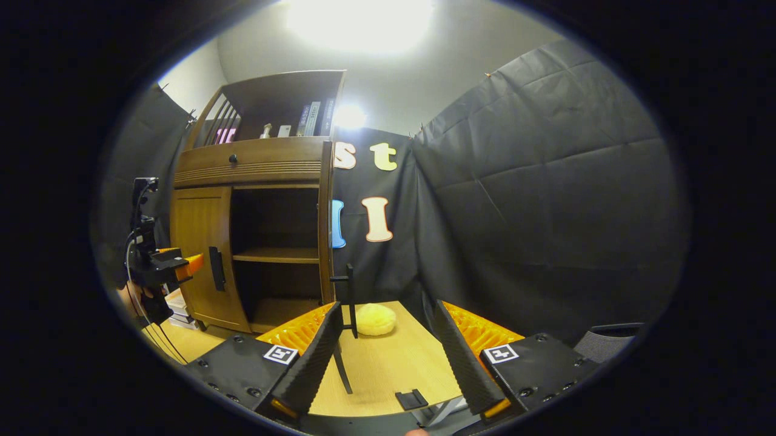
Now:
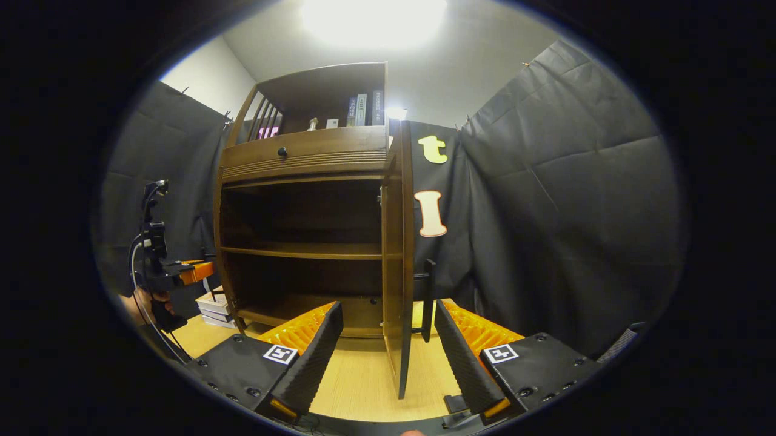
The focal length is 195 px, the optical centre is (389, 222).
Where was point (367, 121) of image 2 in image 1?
[316, 129]
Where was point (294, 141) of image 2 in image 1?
[245, 148]
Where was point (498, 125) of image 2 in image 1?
[448, 135]
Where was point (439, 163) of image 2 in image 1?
[389, 170]
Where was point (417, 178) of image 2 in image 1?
[364, 184]
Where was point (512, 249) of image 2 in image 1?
[456, 255]
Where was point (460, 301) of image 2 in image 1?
[409, 304]
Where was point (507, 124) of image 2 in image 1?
[458, 134]
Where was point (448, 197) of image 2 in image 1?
[396, 204]
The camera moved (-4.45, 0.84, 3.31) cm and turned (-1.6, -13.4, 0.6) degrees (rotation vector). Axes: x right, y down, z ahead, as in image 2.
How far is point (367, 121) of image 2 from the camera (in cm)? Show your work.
Same point in image 1: (316, 129)
Lens distortion: too large to triangulate
Estimated depth ~ 62.8 cm
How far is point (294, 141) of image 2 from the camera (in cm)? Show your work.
Same point in image 1: (245, 148)
Lens distortion: too large to triangulate
Estimated depth ~ 46.9 cm
